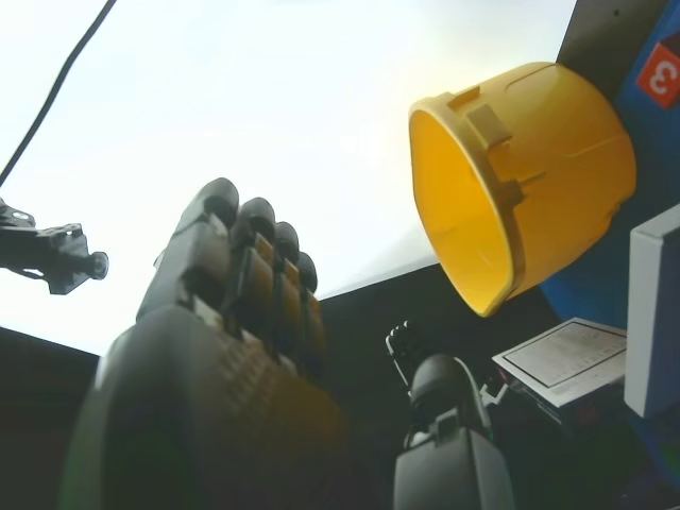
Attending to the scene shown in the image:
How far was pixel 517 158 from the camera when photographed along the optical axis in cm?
23.4

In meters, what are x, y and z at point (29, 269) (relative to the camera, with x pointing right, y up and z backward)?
(-0.196, 0.012, -0.217)

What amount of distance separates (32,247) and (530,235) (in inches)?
12.46

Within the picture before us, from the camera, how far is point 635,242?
182mm

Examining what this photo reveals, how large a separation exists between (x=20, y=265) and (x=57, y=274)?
0.02 m

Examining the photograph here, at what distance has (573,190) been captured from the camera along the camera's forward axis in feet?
0.81

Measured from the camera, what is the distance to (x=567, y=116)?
24.9cm

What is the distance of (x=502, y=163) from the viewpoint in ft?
0.76

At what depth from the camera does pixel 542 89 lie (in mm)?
256

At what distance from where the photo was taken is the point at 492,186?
0.753 ft

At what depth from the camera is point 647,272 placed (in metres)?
0.18

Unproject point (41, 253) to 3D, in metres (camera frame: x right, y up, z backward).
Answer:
(-0.186, 0.022, -0.214)

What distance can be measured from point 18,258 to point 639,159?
429 millimetres

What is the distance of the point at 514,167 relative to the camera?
0.23 m

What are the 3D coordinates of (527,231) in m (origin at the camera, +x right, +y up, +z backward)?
(0.120, 0.039, -0.244)
